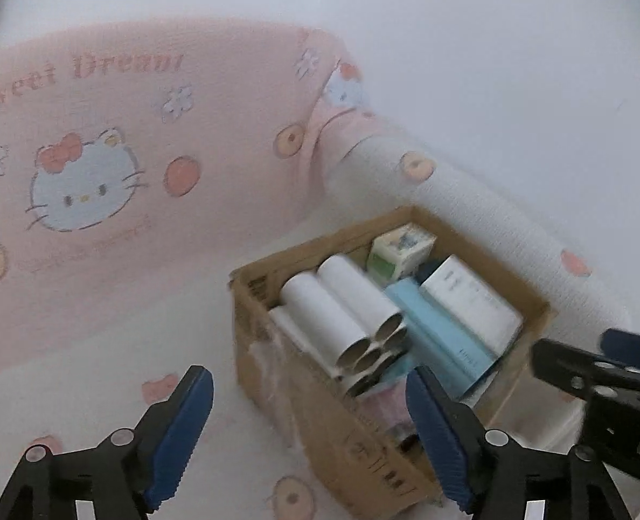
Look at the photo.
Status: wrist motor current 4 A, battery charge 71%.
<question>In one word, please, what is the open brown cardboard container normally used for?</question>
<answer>Storage</answer>
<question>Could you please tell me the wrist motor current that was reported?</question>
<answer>4 A</answer>
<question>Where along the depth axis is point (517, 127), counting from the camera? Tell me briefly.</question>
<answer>That's 44.4 cm.</answer>
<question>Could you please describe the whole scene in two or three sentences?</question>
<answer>An open cardboard box sits on soft pink and white fabric decorated with cartoon cat faces and other small motifs. Inside it are several white tubes, a blue package, and white and green cartons. Dark gripper fingers with blue pads reach in from the bottom and right of the view, and a plain pale wall is behind.</answer>
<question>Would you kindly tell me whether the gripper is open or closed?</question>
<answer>The gripper is open.</answer>
